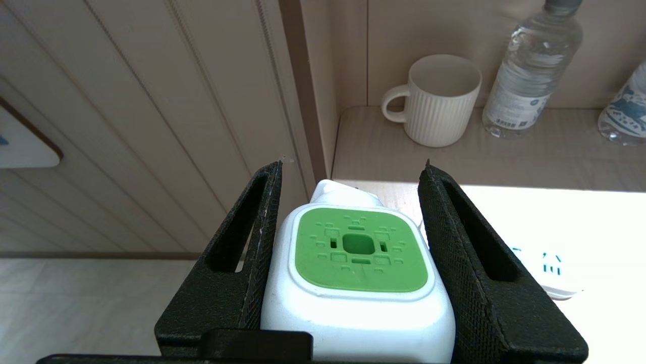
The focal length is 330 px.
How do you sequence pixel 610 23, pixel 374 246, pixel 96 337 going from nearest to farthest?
pixel 374 246
pixel 610 23
pixel 96 337

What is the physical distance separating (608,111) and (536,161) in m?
0.116

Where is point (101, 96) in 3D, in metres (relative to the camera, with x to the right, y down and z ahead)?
(-0.409, -0.164, 0.593)

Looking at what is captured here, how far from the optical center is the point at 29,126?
0.664 m

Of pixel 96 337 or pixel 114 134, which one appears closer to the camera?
pixel 114 134

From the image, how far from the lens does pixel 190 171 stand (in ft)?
2.484

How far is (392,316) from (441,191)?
5.2 cm

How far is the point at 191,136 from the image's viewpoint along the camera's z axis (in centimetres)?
66.2

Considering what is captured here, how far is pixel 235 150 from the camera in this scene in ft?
2.251

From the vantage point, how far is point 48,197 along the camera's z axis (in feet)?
2.993

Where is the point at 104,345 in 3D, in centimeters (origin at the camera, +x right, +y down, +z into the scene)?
(-73.3, 53.1, 107.7)

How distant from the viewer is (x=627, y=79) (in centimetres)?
44.2

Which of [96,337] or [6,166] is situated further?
[96,337]

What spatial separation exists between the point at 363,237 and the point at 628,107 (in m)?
0.488

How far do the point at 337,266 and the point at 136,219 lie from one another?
1.052 metres

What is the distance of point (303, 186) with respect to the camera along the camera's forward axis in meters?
0.773

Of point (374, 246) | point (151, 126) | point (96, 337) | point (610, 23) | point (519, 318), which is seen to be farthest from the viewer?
point (96, 337)

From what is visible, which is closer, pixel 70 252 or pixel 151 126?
pixel 151 126

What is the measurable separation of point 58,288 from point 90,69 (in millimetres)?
1066

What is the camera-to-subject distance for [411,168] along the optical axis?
452 mm

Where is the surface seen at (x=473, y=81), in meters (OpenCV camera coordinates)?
(0.192, -0.135, 0.422)

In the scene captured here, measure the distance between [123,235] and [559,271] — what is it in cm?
117.4

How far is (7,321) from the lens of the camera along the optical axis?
117.0cm
